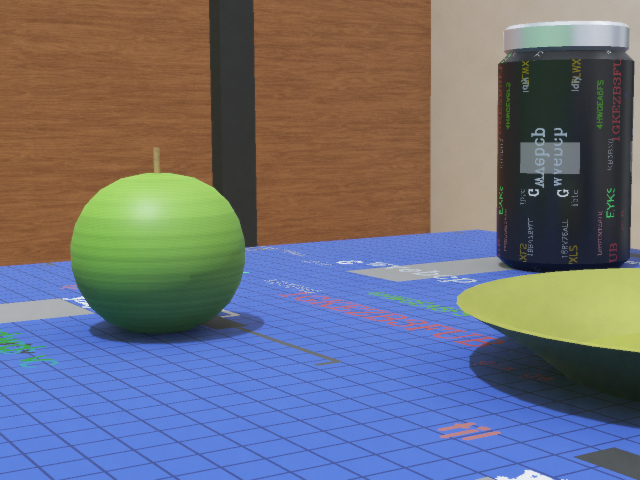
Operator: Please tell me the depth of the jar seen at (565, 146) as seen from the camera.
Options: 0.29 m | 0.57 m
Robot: 0.57 m
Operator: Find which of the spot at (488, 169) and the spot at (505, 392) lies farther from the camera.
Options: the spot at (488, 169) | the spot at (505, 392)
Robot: the spot at (488, 169)
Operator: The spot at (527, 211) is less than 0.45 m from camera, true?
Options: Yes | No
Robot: No
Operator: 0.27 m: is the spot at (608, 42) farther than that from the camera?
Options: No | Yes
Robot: Yes
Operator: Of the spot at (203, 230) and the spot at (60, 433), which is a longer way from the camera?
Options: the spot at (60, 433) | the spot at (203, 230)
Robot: the spot at (203, 230)
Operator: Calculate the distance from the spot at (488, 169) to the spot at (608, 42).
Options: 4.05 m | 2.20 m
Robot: 4.05 m
